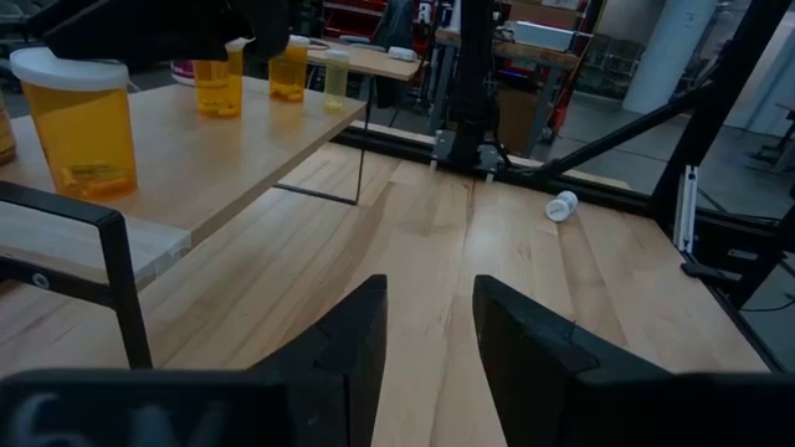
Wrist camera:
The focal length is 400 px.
Hit the big yellow bottle @ (x=76, y=88) sideways toward the nearest side edge of the frame. Which way is that, left or right? Format: JSON
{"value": "left"}
Say someone nudges the big yellow bottle @ (x=76, y=88) straight toward the middle of the picture. Would it slide left or right? Format: JSON
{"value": "right"}
Should a rope on the white cap @ (x=47, y=72) be pulled rightwards to centre it in the frame? Format: JSON
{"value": "yes"}
